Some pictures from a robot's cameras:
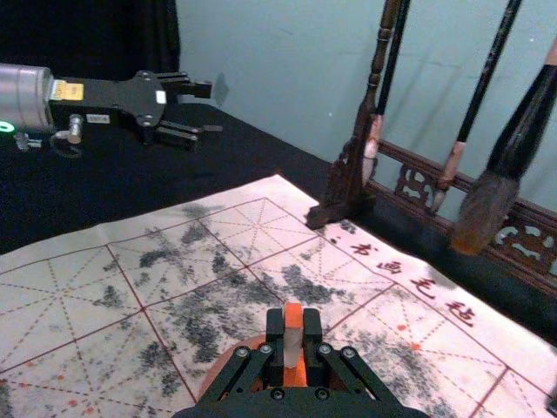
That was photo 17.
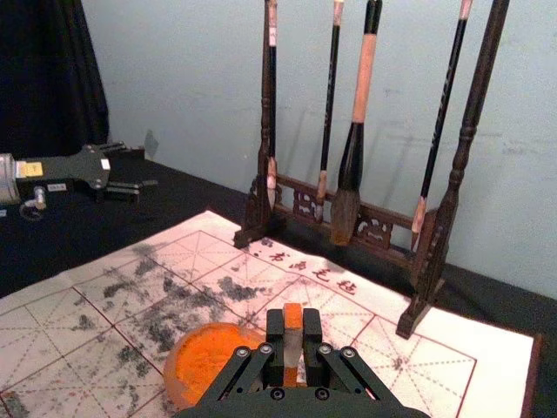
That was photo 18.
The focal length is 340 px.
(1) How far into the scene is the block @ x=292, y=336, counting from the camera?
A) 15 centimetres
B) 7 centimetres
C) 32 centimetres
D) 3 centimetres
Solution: A)
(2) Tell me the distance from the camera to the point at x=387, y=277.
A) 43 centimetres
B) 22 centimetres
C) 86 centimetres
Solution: A)
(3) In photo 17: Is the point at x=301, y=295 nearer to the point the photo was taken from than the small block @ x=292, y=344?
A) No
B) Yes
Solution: A)
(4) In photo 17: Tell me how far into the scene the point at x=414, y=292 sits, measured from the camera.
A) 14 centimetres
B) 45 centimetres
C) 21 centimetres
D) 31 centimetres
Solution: D)
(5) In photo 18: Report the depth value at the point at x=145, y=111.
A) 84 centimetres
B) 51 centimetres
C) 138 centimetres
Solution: A)
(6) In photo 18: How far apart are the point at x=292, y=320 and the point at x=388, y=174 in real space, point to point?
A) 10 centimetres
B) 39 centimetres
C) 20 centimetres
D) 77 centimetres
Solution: B)
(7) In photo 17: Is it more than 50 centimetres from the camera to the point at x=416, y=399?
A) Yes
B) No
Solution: B)
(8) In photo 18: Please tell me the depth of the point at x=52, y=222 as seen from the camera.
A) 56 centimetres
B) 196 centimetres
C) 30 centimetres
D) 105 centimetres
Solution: A)
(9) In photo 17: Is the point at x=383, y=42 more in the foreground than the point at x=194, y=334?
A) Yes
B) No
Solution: B)
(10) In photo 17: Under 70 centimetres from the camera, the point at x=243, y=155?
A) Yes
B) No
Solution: A)
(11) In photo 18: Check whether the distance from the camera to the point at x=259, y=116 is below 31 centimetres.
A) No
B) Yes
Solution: A)
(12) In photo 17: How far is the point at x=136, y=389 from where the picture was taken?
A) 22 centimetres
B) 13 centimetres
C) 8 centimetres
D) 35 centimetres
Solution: A)
